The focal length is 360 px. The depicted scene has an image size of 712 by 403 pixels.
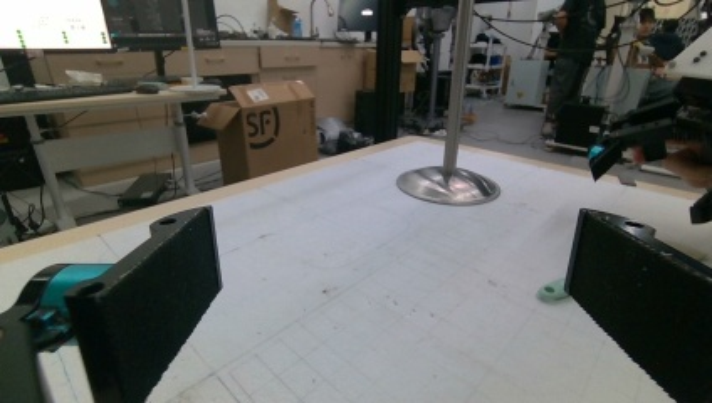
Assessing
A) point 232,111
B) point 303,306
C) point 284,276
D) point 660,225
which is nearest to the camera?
point 303,306

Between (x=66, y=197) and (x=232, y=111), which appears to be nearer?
(x=232, y=111)

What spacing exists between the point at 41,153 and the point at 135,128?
0.631m

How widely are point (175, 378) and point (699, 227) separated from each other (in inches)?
22.93

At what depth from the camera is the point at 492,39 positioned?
4175mm

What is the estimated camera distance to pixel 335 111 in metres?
3.259

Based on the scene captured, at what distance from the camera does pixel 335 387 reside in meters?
0.222

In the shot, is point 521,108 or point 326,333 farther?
point 521,108

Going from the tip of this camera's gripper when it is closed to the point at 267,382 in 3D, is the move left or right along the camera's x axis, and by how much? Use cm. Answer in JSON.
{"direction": "left", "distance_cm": 6.4}

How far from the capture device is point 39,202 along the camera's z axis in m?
1.782

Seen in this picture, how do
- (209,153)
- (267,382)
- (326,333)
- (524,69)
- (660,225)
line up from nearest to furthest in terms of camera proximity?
(267,382)
(326,333)
(660,225)
(209,153)
(524,69)

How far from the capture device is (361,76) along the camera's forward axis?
11.181ft

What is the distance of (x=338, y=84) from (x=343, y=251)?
119.91 inches

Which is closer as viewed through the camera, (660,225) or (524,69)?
(660,225)

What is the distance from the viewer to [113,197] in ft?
6.734

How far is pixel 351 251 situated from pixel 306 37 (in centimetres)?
297.3

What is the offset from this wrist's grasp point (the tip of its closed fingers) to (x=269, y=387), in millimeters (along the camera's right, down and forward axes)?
(-63, 107, 108)

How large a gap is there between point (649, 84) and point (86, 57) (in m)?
3.632

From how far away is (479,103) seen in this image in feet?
15.033

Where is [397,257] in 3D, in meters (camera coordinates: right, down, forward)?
(0.043, 0.057, 0.363)

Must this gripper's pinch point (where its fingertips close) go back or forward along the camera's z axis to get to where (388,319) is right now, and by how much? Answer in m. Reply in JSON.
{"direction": "forward", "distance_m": 0.166}

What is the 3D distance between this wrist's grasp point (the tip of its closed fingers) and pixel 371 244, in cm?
27.6

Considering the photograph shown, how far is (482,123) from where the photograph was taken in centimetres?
370.3

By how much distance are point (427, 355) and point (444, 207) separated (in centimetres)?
26.1

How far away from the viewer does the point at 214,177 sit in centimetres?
232.2

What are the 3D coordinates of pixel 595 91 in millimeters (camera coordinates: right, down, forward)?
(1964, -889, 2940)

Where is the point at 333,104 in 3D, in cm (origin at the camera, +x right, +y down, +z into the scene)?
(-18.7, -84.8, 323.0)
